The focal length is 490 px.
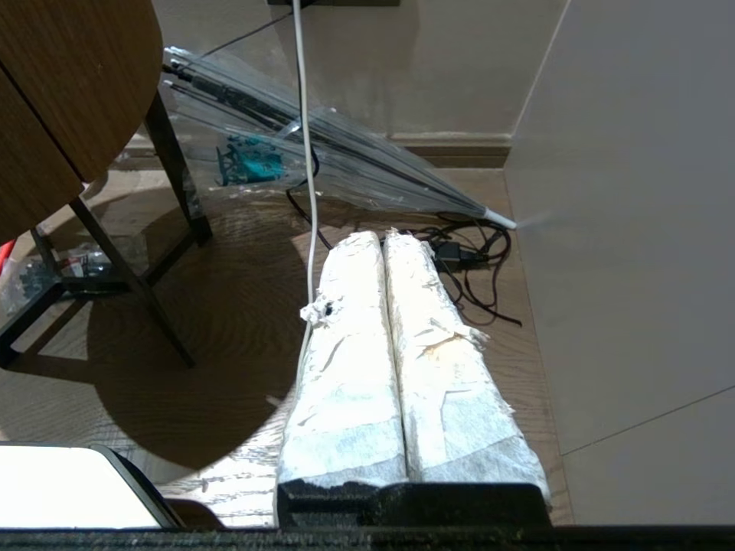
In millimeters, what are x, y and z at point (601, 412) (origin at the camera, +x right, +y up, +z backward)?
(265, -156, -572)

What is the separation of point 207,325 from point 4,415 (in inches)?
12.24

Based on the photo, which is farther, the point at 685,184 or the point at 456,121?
the point at 456,121

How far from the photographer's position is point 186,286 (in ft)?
2.548

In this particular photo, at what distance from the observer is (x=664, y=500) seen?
461mm

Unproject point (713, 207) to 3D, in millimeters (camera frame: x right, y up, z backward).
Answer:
(265, 52, -389)

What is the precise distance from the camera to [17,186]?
0.301 metres

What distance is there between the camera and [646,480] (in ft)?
1.594

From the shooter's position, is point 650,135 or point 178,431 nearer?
point 650,135

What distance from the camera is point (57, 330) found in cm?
73.1

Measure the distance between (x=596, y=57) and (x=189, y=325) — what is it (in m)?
0.650

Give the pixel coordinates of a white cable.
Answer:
(306,138)

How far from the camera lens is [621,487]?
20.97 inches

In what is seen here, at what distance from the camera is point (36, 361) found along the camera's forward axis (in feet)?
2.324

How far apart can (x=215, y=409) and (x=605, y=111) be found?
625 millimetres

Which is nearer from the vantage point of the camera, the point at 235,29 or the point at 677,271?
the point at 677,271

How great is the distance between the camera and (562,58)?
64.6 centimetres

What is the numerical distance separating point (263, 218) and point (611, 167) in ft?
1.751

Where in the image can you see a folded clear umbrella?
(336,153)
